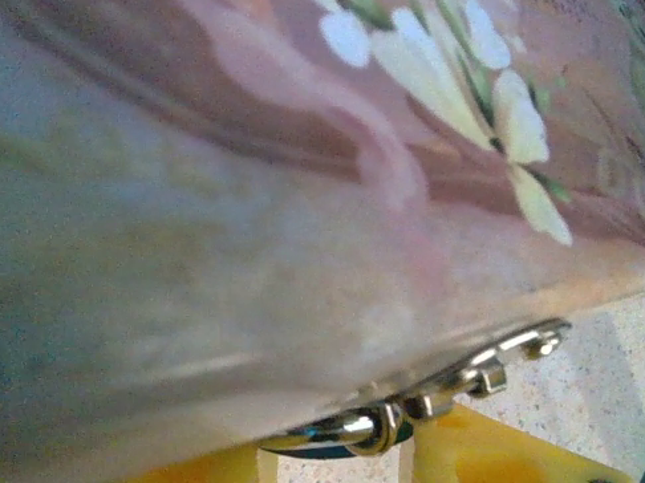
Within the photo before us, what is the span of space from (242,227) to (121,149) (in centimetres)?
1.4

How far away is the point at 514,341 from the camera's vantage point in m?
0.072

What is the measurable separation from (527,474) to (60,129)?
6.9 centimetres

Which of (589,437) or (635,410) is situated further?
(635,410)

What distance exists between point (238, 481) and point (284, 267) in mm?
29

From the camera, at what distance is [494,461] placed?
7.0 centimetres

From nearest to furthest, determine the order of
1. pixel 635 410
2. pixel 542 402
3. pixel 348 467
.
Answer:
pixel 348 467 < pixel 542 402 < pixel 635 410

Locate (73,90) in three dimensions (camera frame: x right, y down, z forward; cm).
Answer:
(-2.4, -1.4, 4.9)

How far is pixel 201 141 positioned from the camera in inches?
2.15

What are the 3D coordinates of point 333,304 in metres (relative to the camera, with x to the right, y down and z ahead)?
(0.001, 0.007, 0.056)

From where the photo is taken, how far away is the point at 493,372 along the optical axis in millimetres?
71

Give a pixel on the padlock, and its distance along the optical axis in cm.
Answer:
(362, 430), 6.7 cm

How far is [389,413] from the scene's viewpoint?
68 mm

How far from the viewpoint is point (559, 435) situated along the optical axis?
10.41 inches

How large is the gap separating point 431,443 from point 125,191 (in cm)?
5.2

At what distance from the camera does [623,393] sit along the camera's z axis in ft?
1.067

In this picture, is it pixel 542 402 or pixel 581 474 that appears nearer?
pixel 581 474

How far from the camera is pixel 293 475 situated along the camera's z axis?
15.9 cm
